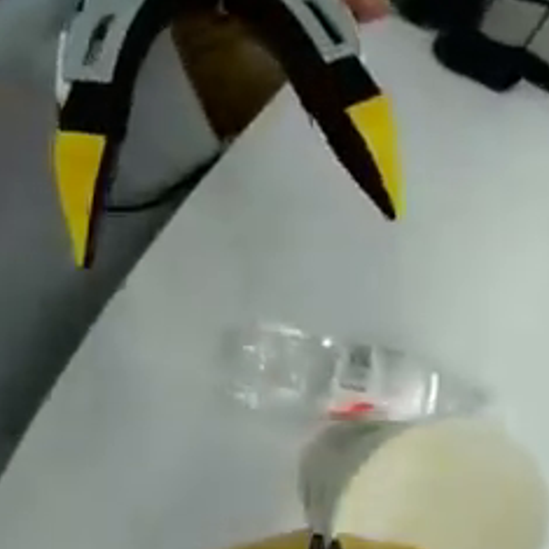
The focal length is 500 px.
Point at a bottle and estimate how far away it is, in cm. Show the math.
Location: (283, 367)
Edge pixels: (227, 359), (483, 402)
Apparent span = √((483 - 227)² + (402 - 359)²) = 260 px
Real span ≈ 17.9 cm
Depth = focal length × real span / apparent span = 500 × 17.9 / 260 = 34.4 cm
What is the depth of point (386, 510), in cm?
12.7
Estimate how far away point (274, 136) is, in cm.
39.9
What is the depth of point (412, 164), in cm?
40.7
